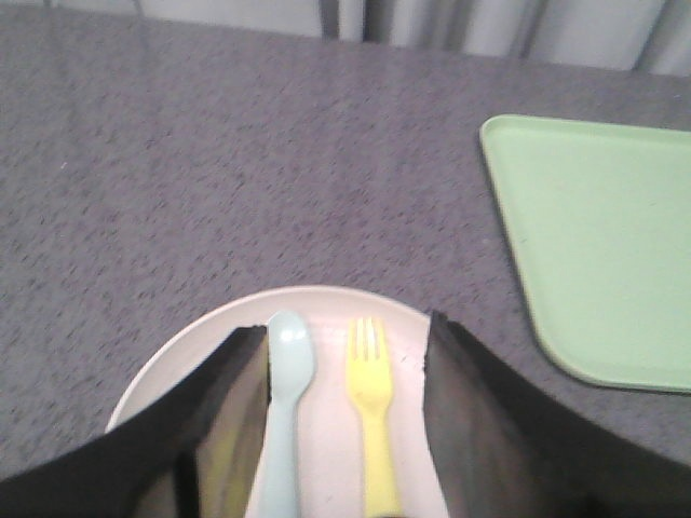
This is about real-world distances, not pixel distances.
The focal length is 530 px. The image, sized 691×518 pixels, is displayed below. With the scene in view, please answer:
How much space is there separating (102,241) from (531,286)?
0.919ft

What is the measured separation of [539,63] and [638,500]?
1.964 ft

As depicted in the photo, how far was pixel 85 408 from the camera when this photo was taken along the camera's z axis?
27.2cm

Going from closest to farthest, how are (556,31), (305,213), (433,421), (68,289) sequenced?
(433,421) → (68,289) → (305,213) → (556,31)

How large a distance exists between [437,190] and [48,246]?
27.7 centimetres

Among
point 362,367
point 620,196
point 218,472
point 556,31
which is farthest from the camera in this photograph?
point 556,31

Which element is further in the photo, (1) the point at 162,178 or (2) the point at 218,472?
(1) the point at 162,178

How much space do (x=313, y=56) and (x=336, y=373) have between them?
35.9cm

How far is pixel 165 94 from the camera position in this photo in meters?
0.470

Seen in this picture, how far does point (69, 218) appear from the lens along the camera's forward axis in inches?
14.13

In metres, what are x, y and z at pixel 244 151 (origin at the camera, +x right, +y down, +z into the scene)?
(-0.082, -0.067, 0.427)

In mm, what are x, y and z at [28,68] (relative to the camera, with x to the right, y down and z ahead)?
(-283, -148, 476)

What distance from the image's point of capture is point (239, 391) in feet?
0.303

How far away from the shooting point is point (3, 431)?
0.261 meters

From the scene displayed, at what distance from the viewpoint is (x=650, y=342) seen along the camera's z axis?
332mm

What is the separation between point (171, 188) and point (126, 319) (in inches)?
4.51

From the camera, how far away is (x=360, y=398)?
285mm

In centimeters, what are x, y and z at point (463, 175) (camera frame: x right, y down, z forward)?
(9.6, -4.9, 43.3)

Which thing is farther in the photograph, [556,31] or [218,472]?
[556,31]

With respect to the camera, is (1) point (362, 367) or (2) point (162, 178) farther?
(2) point (162, 178)

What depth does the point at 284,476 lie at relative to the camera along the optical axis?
0.848ft

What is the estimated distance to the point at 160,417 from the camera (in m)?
0.078

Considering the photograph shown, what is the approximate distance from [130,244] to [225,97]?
184 mm
